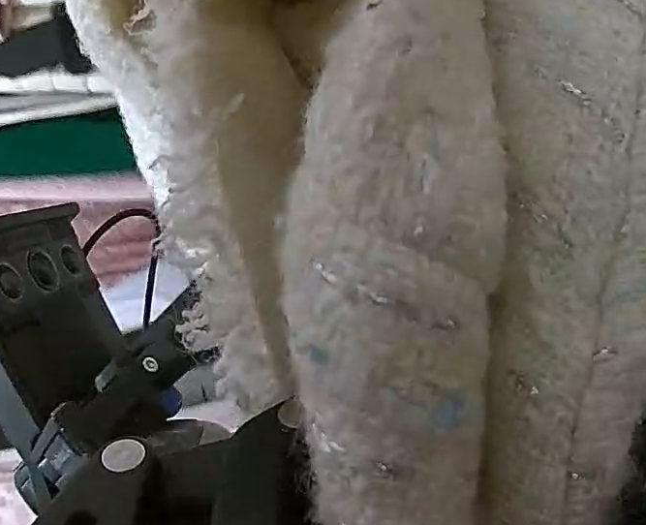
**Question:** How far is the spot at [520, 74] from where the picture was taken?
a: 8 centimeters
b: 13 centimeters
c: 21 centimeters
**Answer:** a

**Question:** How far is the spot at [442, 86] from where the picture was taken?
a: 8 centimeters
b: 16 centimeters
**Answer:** a

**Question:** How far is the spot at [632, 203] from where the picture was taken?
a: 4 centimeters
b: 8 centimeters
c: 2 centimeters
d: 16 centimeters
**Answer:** b

